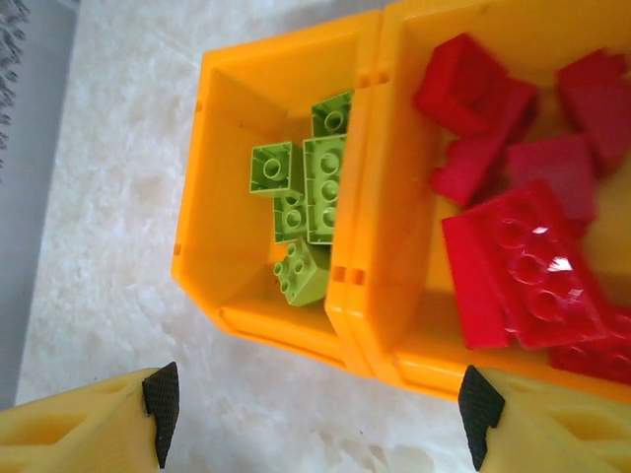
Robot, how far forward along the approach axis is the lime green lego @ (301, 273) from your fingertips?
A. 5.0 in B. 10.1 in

A

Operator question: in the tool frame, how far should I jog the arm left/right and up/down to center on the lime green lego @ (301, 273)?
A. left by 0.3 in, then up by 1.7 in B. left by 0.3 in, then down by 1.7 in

B

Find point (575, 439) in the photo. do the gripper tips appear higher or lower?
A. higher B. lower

A

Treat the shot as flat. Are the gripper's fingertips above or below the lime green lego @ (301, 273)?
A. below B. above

A

